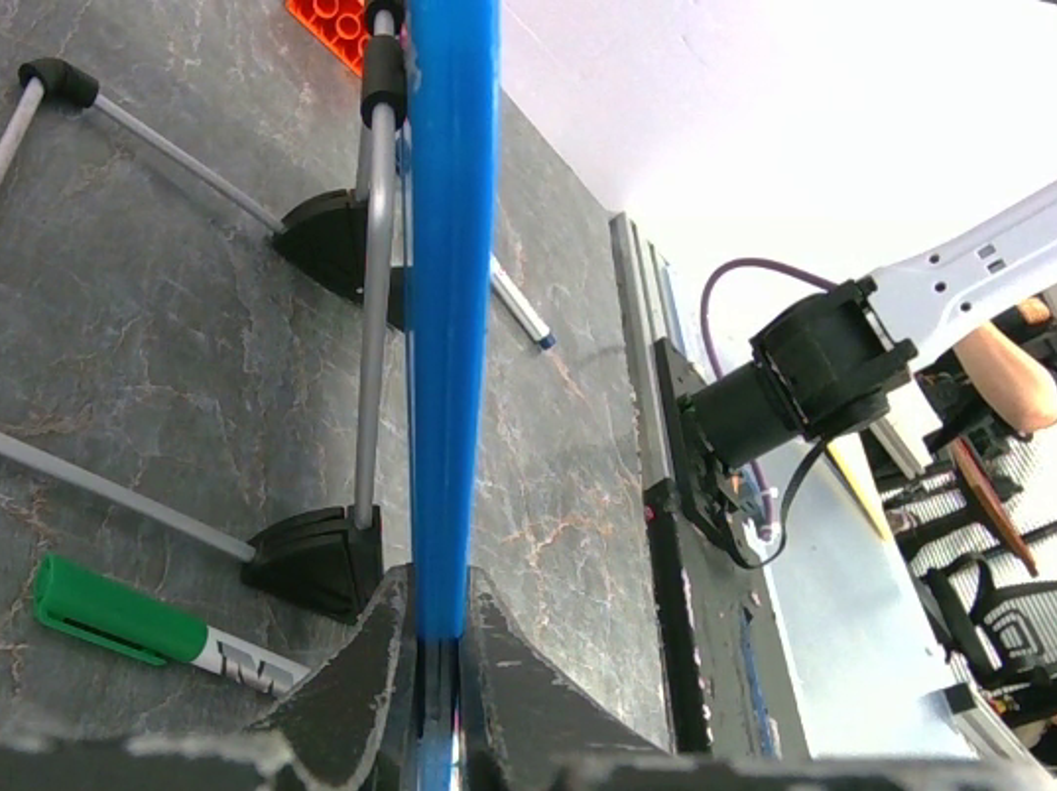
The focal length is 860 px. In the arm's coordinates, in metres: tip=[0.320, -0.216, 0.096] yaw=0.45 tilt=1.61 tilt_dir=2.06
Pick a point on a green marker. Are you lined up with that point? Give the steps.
Green marker: pixel (87, 605)
Where the gripper would land if lowered straight down: (172, 749)
Gap right in the picture ≈ -0.032 m
Gap up in the picture ≈ 0.021 m
Picture right, in the arm's axes = (cos(yaw), sin(yaw)) = (cos(0.45), sin(0.45)) = (0.900, 0.435)
Picture up, in the arm's axes = (-sin(yaw), cos(yaw)) = (-0.435, 0.900)
Move = gap right × picture right + gap up × picture up = -0.032 × (0.900, 0.435) + 0.021 × (-0.435, 0.900) = (-0.038, 0.005) m
Target = tip + move = (0.320, -0.216) + (-0.038, 0.005) = (0.282, -0.211) m
Distance to move = √((-0.038)² + 0.005²) = 0.038 m
Lined up (within 0.02 m)? 0.038 ≥ 0.02, so no
